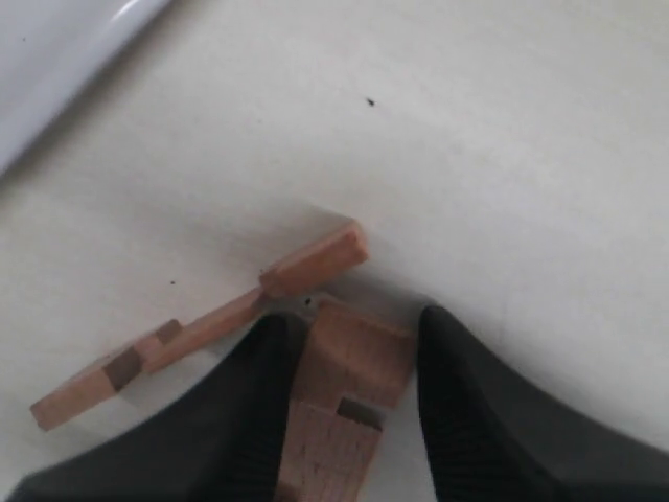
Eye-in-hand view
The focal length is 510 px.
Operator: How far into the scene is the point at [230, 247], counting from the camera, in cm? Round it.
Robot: 12 cm
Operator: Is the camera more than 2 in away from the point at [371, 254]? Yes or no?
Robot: Yes
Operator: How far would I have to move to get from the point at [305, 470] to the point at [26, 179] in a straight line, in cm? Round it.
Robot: 9 cm
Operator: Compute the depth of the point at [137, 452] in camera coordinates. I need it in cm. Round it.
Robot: 6 cm
